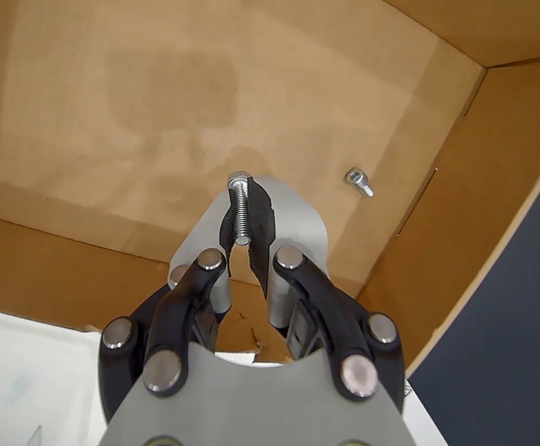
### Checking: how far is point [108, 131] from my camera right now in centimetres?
Around 13.9 centimeters

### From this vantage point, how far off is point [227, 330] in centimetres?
Around 15.2 centimeters

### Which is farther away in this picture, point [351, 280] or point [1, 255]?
Point [351, 280]

